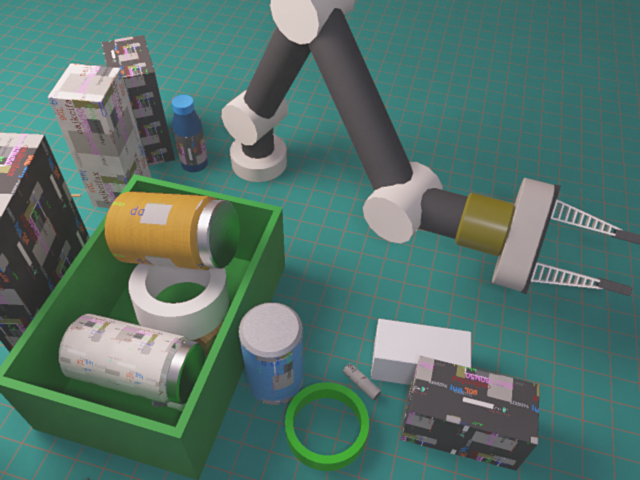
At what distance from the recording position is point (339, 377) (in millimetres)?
713

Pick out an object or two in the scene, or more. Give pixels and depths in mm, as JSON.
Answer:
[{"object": "bottle", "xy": [189, 134], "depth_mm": 874}, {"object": "box", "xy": [99, 130], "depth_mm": 761}]

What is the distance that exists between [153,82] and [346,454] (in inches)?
22.04

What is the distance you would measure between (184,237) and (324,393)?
0.24 m

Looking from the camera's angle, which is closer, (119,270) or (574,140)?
(119,270)

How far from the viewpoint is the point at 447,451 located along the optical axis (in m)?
0.65

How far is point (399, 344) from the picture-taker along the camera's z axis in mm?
681

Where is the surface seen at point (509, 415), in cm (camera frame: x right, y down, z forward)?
(19.3, 17.9, 60.2)

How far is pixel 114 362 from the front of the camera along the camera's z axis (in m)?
0.62

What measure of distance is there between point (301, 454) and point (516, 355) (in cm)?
29.8

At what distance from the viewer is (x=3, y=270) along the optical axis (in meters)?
0.59

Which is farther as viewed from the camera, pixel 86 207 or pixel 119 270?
pixel 86 207

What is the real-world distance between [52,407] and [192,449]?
0.14 meters

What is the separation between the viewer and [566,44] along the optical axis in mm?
1183

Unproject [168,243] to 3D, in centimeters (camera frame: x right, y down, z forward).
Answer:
(-16.4, 0.4, 64.0)

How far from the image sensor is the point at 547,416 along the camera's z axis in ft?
2.25

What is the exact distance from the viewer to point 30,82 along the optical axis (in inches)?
42.27

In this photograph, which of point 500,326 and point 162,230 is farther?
point 500,326
